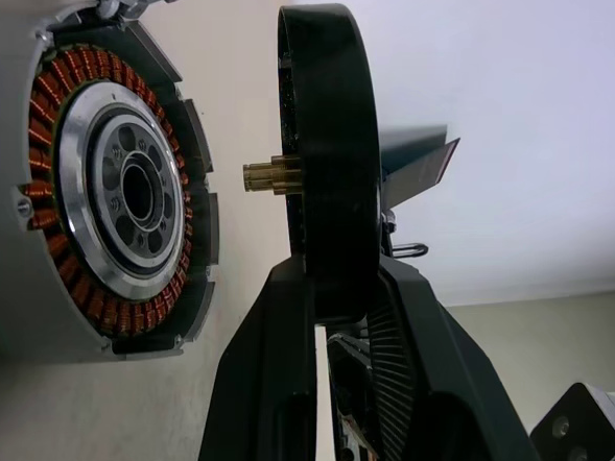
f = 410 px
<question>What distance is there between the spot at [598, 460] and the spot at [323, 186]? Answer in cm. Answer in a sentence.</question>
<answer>The distance separating the spot at [598, 460] and the spot at [323, 186] is roughly 15.2 cm.</answer>
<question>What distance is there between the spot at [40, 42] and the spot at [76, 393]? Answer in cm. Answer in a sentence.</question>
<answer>The distance separating the spot at [40, 42] and the spot at [76, 393] is roughly 8.8 cm.</answer>
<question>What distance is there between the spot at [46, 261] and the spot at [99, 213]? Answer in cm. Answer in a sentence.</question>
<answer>The distance separating the spot at [46, 261] and the spot at [99, 213] is roughly 2.3 cm.</answer>
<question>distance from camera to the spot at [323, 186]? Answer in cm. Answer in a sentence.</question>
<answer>Looking through the camera, the spot at [323, 186] is about 7.6 cm away.</answer>
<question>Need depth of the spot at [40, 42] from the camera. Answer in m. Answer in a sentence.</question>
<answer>The spot at [40, 42] has a depth from the camera of 0.076 m.</answer>
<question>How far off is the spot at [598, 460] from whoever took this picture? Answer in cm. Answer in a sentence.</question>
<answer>From where the picture was taken, the spot at [598, 460] is about 14.5 cm away.</answer>
